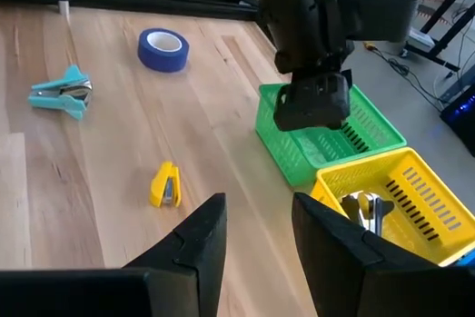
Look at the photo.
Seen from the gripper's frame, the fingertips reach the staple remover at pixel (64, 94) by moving 17.5 centimeters to the left, 1.1 centimeters up and 18.6 centimeters forward.
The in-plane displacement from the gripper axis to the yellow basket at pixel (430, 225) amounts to 20.2 centimeters to the right and 12.9 centimeters down.
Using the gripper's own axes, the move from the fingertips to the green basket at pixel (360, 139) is 15.1 centimeters to the right, 6.1 centimeters down and 26.8 centimeters forward.
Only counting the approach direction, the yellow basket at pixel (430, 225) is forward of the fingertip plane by 17.4 centimeters.
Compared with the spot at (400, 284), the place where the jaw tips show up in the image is higher.
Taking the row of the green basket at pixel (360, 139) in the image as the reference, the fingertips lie below it.
